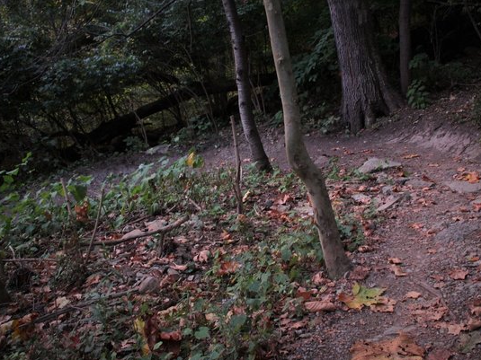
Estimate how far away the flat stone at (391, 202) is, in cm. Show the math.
Edges: (376, 212), (403, 194)
True size ~ 40.3 cm
Size in pixels = sqrt((403 - 376)**2 + (212 - 194)**2) = 32 px
Focal length ~ 430 px
Depth = focal length * true size / size in pixels = 430 * 40.3 / 32 = 541.5 cm
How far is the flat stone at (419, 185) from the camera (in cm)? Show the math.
Edges: (405, 182), (431, 186)
True size ~ 36.1 cm
Size in pixels = sqrt((431 - 405)**2 + (186 - 182)**2) = 26 px
Depth = focal length * true size / size in pixels = 430 * 36.1 / 26 = 597.0 cm
